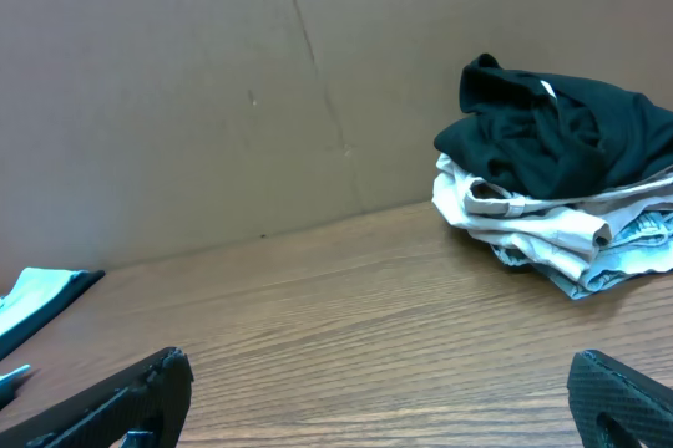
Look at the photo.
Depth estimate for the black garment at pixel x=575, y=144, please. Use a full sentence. Seen from the camera, the black garment at pixel x=575, y=144 lies at a depth of 337 mm.
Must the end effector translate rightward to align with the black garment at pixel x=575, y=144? Yes.
